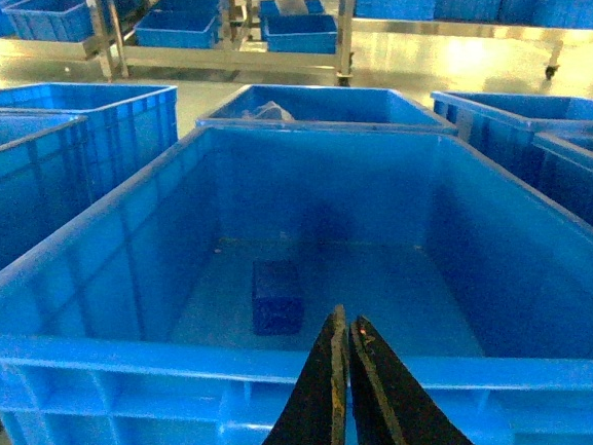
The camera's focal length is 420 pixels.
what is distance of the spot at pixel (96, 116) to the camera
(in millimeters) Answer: The depth is 618 mm.
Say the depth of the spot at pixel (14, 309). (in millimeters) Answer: The spot at pixel (14, 309) sits about 181 mm away.
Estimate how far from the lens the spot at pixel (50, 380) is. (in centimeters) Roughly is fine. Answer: About 15 cm.
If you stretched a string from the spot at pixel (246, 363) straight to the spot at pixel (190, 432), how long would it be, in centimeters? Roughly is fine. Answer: Roughly 5 cm in a straight line.
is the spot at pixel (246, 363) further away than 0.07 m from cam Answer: Yes
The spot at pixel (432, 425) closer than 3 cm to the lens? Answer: No
